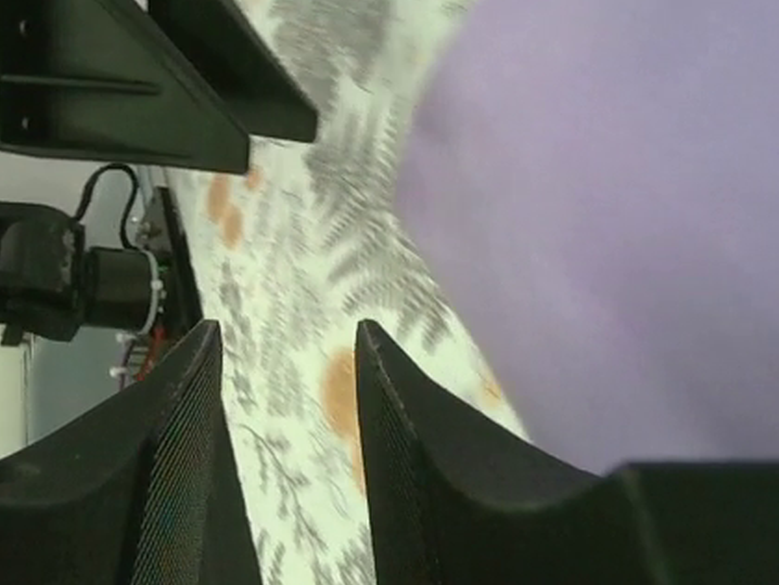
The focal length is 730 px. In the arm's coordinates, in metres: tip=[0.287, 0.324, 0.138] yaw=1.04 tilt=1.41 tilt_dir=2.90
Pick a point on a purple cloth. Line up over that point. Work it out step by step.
Purple cloth: at (640, 199)
Spot straight below the gripper: (648, 386)
Offset right in the picture ≈ 0.007 m
Offset up in the picture ≈ 0.055 m
Picture right, in the arm's axes = (cos(yaw), sin(yaw)) = (cos(1.04), sin(1.04)) = (0.506, 0.862)
Picture up, in the arm's axes = (-sin(yaw), cos(yaw)) = (-0.862, 0.506)
Move = offset right · picture right + offset up · picture up = 0.007 · (0.506, 0.862) + 0.055 · (-0.862, 0.506) = (-0.044, 0.034) m
New position = tip + move = (0.287, 0.324) + (-0.044, 0.034) = (0.243, 0.358) m
Length of the move = √((-0.044)² + 0.034²) = 0.056 m
Lined up already (within 0.02 m)? 0.056 ≥ 0.02, so no
